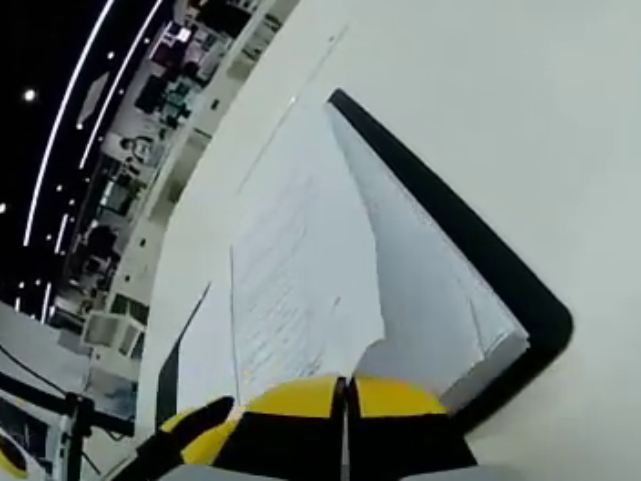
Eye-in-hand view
Question: please estimate depth for pixel (117, 392)
Tell me briefly.
Answer: The range from the camera to pixel (117, 392) is 3.522 metres.

Question: Which has the larger distance to the camera, pixel (610, 379) or pixel (257, 194)? Answer in a sentence.
Answer: Of pixel (610, 379) and pixel (257, 194), the camera is farther from pixel (257, 194).

Question: How far off is pixel (335, 73) from whoever took this picture? Tell me briefly.
Answer: The scene depth at pixel (335, 73) is 0.389 metres.

Question: Check which of pixel (44, 245) and pixel (594, 387) is farther from the camera. Answer in a sentence.
Answer: Of pixel (44, 245) and pixel (594, 387), the camera is farther from pixel (44, 245).

Question: So is pixel (374, 57) further from the camera than 0.6 metres, would you say? Return a boolean.
Answer: false

